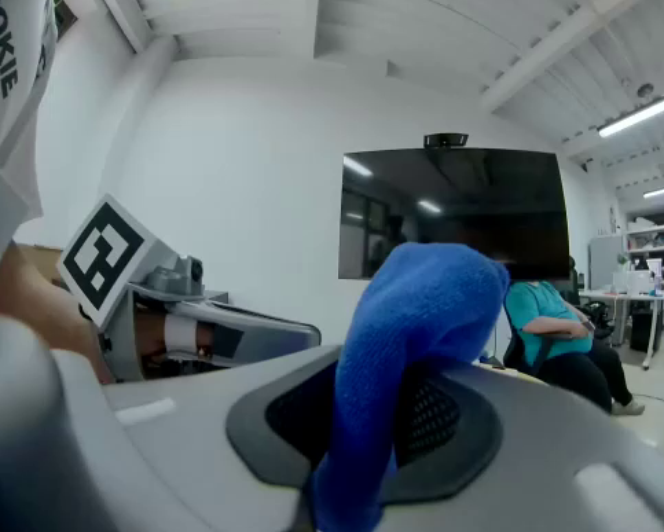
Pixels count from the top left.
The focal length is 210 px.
Give the depth of the spot at pixel (x=450, y=345) relative to the camera. No need to be exact. Write numbers in words.

Eight centimetres.

Say which is nearer to the lens: the spot at pixel (x=430, y=151) or the cloth at (x=413, y=311).

The cloth at (x=413, y=311).

The spot at pixel (x=505, y=329) to the cloth at (x=413, y=311), how far? No need to be exact. Write numbers in words.

Two hundred four centimetres.

Along the camera's depth axis, how much farther is the spot at pixel (x=219, y=132) than the spot at pixel (x=525, y=323)? No need to be exact. Write numbers in words.

Fifty centimetres.

